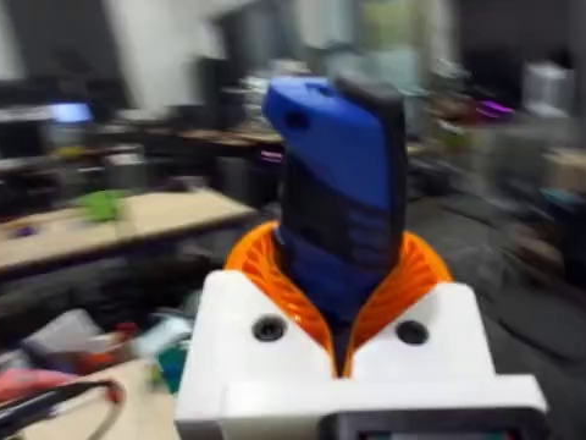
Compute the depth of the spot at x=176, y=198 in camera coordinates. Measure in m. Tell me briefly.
Depth: 2.96 m.
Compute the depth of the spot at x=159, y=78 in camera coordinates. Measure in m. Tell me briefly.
Depth: 5.39 m.
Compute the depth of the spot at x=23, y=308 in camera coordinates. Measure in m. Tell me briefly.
Depth: 2.60 m.
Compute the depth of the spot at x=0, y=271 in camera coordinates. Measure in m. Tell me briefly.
Depth: 1.96 m.
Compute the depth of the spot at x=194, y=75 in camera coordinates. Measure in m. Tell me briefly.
Depth: 5.42 m.
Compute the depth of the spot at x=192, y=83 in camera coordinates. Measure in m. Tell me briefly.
Depth: 5.57 m.
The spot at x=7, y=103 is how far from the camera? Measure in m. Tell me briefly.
Looks like 4.77 m.
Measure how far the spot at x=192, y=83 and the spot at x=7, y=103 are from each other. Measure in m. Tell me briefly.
Approximately 1.92 m.
